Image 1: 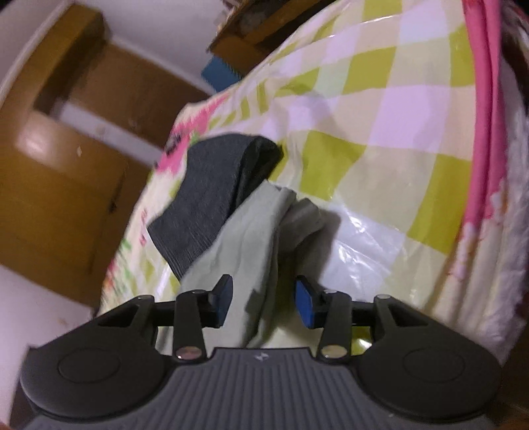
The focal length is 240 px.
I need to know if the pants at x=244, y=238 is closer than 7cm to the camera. No
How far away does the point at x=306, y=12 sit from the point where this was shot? 71.2cm
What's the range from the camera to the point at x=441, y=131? 11.3cm
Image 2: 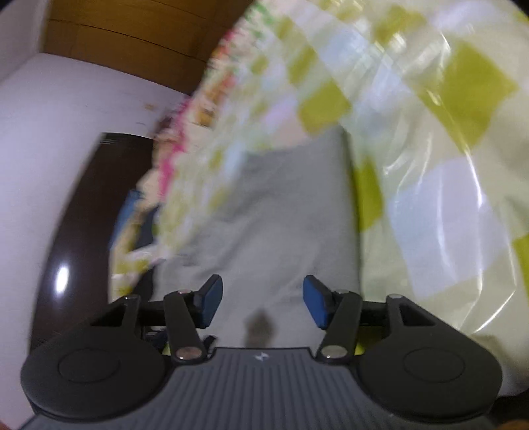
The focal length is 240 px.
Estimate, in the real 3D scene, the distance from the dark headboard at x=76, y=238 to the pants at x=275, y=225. 128.5cm
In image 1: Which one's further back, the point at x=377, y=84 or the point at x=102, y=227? The point at x=102, y=227
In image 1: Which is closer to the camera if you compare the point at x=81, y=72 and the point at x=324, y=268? The point at x=324, y=268
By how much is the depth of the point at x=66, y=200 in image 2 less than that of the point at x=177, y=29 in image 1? 74.5cm
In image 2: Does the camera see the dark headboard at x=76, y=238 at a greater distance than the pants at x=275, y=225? Yes
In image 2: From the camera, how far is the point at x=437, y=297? 8.1cm
